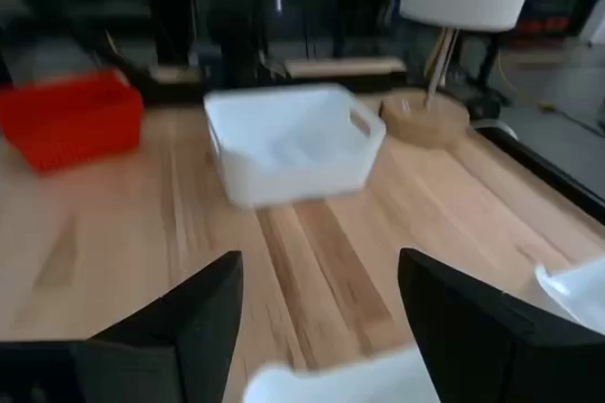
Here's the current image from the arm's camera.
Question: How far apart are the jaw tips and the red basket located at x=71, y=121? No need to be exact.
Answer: 43 cm

